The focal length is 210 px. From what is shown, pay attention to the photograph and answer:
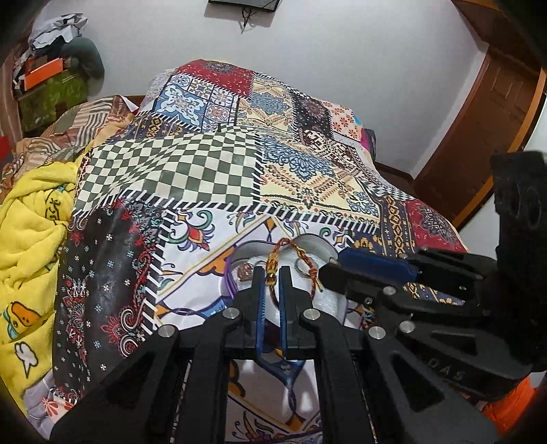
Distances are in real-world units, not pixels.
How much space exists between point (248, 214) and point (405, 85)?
5.981 ft

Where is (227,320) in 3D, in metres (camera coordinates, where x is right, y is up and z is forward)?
(-0.018, -0.039, 0.074)

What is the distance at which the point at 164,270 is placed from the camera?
0.147 metres

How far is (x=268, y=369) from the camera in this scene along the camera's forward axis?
0.391 feet

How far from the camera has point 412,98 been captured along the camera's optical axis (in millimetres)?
1276

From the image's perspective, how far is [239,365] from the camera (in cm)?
11.6

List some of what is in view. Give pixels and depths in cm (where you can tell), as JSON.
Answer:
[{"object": "wooden door", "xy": [479, 119]}, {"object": "yellow blanket", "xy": [30, 246]}, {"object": "braided red-and-gold thread bracelet", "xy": [272, 262]}, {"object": "tin", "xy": [316, 241], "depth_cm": 18.4}]

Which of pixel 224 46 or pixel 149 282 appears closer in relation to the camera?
pixel 149 282

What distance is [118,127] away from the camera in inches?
14.56

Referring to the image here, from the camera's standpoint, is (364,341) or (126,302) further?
(126,302)

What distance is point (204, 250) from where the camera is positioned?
16.9cm

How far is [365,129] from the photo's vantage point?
1453mm

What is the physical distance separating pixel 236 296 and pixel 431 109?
7.266ft

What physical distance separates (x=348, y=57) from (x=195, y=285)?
158.2 centimetres

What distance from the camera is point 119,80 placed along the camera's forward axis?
90.0 centimetres

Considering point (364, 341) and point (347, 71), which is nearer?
point (364, 341)

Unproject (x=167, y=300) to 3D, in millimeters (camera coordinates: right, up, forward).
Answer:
(-80, -60, 134)

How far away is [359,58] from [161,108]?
1400mm
